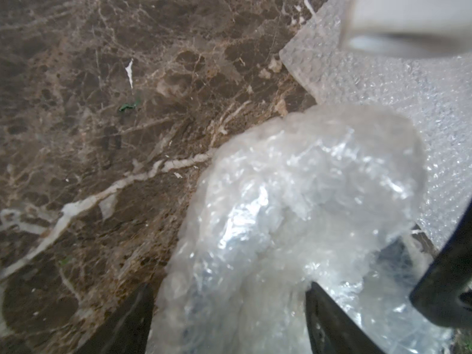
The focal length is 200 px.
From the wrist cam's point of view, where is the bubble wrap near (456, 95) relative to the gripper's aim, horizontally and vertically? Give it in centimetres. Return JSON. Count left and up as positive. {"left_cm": -27.1, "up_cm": 6.4}
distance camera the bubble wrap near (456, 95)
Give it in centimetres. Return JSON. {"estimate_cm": 23.7}
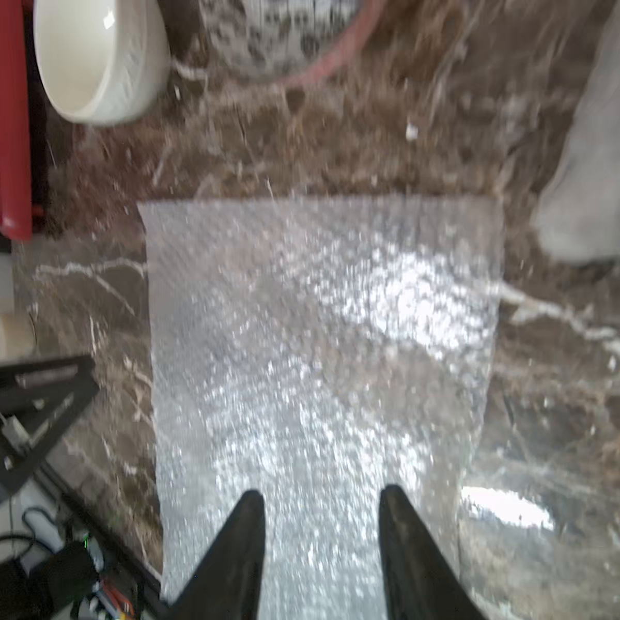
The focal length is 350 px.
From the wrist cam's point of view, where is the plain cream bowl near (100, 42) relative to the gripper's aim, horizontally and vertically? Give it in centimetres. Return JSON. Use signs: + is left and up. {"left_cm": 18.2, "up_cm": 14.3}
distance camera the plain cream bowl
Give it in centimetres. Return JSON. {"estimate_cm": 28.2}
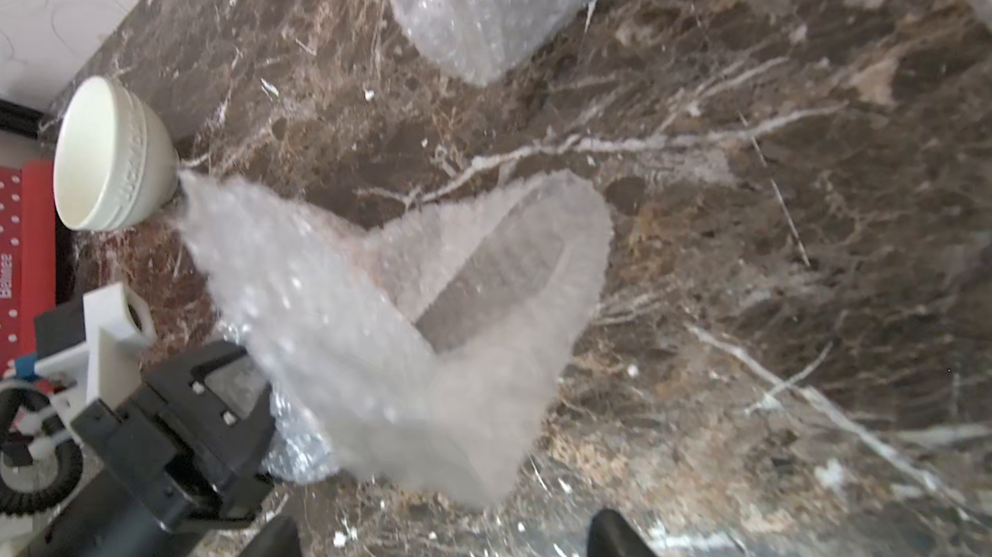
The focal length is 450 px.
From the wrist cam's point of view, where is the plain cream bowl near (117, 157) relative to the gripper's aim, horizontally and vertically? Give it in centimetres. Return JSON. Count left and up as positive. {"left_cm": 24.2, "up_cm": 2.0}
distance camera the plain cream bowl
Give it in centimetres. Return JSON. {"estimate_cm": 32.6}
